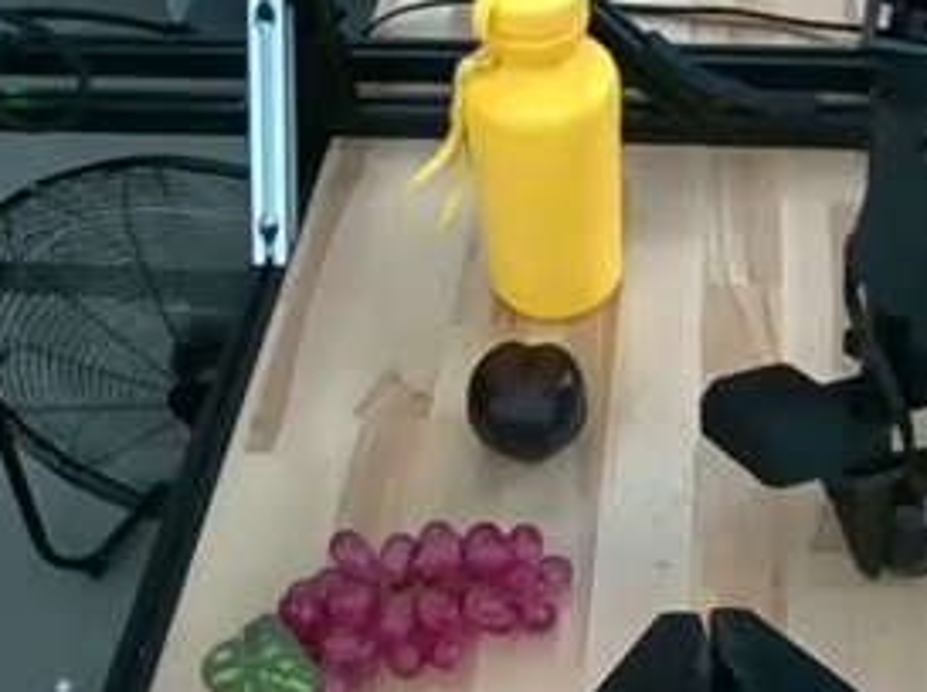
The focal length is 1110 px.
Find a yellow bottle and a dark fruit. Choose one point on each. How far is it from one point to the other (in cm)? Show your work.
Yellow bottle: at (538, 113), depth ~ 48.4 cm
Dark fruit: at (531, 388), depth ~ 50.7 cm
Offset in the image plane ~ 11.9 cm
Depth offset = 50.7 - 48.4 = 2.3 cm
Distance = sqrt(offset in the image plane**2 + depth offset**2) = sqrt(11.9**2 + 2.3**2) = 12.1 cm
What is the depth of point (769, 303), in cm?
59.6
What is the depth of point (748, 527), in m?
0.517
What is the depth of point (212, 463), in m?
0.544
